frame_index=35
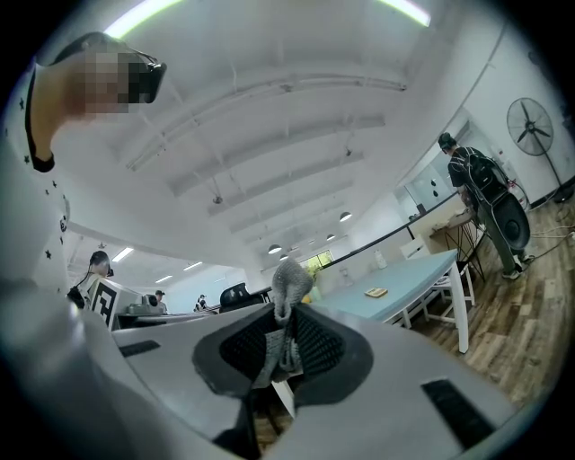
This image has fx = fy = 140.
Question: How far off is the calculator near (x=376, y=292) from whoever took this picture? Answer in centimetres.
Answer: About 63 centimeters.

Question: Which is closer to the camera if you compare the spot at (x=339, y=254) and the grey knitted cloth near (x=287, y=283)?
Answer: The grey knitted cloth near (x=287, y=283).

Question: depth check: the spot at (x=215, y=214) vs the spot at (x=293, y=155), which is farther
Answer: The spot at (x=215, y=214).

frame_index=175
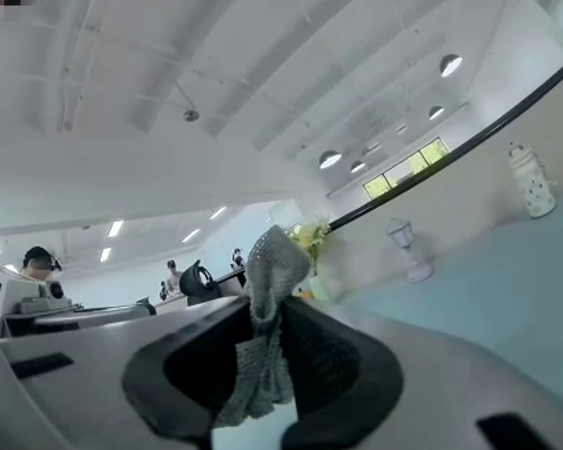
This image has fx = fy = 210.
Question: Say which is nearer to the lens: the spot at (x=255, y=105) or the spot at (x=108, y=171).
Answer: The spot at (x=108, y=171).

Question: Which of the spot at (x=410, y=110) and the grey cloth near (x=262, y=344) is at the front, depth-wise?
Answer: The grey cloth near (x=262, y=344).

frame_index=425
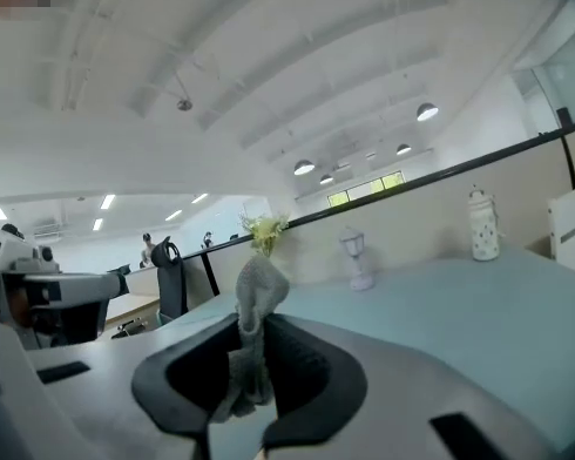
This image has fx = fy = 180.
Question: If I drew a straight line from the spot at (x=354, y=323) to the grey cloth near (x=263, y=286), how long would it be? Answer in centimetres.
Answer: About 36 centimeters.

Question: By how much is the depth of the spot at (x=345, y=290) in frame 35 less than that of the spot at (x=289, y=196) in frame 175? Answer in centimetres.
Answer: 428 centimeters.

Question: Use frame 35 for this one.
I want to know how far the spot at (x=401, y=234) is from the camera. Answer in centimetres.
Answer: About 132 centimeters.

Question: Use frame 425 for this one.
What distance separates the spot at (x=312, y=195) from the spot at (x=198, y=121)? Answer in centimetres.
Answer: About 457 centimeters.

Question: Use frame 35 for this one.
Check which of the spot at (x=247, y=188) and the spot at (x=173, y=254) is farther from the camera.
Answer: The spot at (x=247, y=188).

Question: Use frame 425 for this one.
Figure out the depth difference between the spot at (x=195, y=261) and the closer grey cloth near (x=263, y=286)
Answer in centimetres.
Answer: About 87 centimeters.

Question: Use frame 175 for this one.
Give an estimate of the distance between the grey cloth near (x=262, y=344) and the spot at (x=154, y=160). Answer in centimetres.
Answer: About 338 centimeters.

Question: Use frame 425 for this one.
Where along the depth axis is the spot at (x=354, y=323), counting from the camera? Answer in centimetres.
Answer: About 37 centimeters.

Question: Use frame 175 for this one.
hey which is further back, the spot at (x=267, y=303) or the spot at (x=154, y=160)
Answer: The spot at (x=154, y=160).

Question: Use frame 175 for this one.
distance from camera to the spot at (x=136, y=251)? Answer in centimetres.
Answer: About 500 centimeters.

